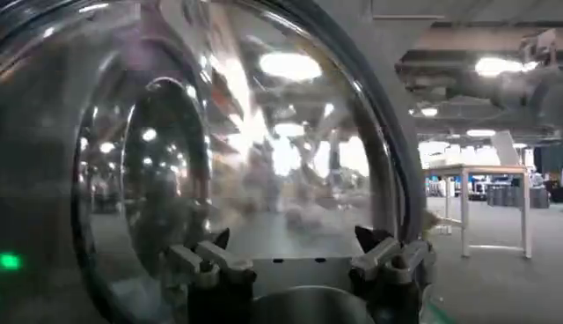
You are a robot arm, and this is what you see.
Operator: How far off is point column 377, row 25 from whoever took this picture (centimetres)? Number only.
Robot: 453.9
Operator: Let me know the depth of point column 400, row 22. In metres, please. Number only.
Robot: 4.566
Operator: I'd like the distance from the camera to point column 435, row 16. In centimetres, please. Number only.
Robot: 451.8
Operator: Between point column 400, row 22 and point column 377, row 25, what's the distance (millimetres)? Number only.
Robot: 381
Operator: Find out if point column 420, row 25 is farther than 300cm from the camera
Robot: yes
